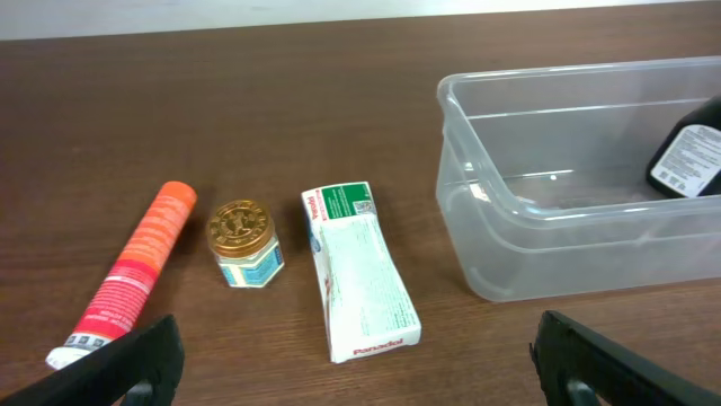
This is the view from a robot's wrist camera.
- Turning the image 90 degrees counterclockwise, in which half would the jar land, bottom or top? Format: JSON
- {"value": "bottom"}
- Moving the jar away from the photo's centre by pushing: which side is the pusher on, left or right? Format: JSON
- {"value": "right"}
